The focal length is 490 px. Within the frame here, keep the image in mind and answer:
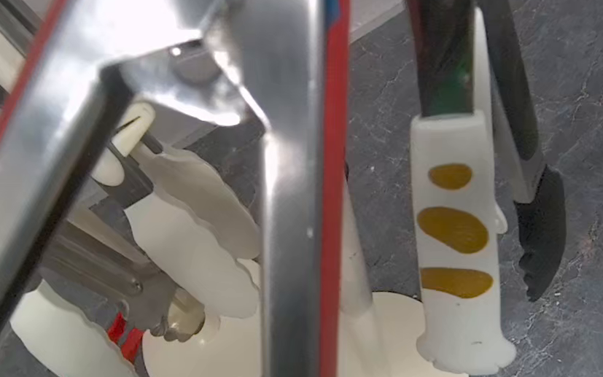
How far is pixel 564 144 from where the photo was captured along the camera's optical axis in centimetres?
46.1

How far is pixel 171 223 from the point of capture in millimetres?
222

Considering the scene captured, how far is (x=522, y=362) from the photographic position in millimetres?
370

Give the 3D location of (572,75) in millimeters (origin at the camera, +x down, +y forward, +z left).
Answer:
(-102, 499, -268)

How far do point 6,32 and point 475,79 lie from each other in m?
0.155

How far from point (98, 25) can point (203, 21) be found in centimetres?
1.2

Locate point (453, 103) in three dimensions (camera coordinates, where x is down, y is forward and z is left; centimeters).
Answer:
(-1.5, 9.8, -3.0)

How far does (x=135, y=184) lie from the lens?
21.2 cm

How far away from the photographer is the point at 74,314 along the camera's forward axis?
205mm

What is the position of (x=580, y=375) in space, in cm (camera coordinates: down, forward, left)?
(13.3, 35.6, -20.9)

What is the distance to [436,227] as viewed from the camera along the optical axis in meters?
0.112

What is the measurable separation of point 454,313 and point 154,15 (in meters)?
0.103

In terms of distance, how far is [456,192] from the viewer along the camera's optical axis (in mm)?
105

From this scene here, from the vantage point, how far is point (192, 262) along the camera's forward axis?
23.5 cm

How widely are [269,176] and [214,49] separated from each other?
0.014 m

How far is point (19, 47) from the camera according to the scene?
0.175 metres
